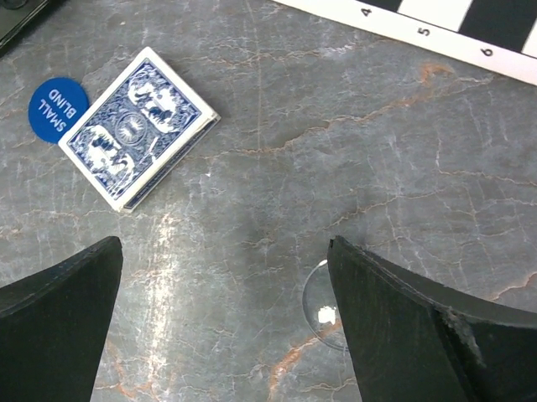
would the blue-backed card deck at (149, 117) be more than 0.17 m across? nope
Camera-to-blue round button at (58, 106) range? 0.261 m
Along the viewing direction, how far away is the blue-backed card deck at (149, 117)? 0.232 m
